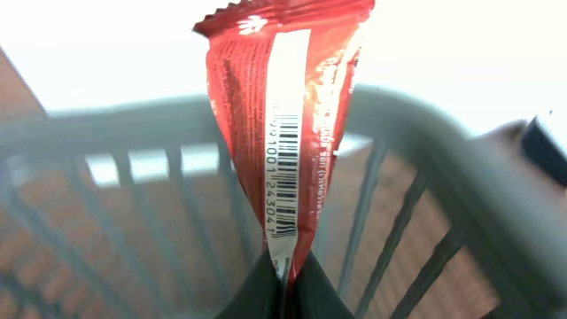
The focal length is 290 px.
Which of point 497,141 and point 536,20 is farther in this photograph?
point 497,141

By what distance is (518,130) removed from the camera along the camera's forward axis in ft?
1.795

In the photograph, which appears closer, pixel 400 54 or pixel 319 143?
pixel 319 143

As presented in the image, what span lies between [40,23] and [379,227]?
52.4cm

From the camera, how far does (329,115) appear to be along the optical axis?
2.89 inches

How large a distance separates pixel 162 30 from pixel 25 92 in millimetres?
211

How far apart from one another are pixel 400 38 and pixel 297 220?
440mm

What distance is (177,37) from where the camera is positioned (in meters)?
0.369

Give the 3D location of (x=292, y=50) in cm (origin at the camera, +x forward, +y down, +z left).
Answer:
(7.2, -2.8, -0.2)

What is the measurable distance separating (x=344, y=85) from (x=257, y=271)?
5.2 centimetres

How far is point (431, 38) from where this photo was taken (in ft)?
1.437

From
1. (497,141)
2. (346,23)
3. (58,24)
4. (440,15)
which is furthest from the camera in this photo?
(497,141)

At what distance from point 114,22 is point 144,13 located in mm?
40

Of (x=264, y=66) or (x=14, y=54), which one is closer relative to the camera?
(x=264, y=66)

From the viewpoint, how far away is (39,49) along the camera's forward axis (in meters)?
0.360

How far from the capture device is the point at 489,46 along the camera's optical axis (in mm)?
457

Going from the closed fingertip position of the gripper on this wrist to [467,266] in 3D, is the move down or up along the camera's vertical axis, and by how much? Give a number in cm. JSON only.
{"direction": "down", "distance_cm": 11.2}

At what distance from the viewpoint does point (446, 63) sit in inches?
18.37

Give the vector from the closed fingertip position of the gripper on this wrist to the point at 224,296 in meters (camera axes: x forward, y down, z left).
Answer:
(0.213, 0.113, 0.065)

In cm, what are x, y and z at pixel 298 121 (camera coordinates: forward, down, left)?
(7.4, -1.0, -0.3)

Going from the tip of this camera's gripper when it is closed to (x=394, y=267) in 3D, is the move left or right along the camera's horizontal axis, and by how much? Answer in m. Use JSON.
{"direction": "right", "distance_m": 0.151}

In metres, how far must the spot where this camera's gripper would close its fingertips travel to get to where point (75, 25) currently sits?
0.409

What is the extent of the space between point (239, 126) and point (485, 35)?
52.2 cm

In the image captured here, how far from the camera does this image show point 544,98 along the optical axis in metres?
0.533

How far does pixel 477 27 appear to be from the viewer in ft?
1.433

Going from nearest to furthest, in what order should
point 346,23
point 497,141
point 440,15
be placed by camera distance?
point 346,23 < point 440,15 < point 497,141

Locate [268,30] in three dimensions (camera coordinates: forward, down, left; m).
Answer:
(0.075, -0.034, 0.005)
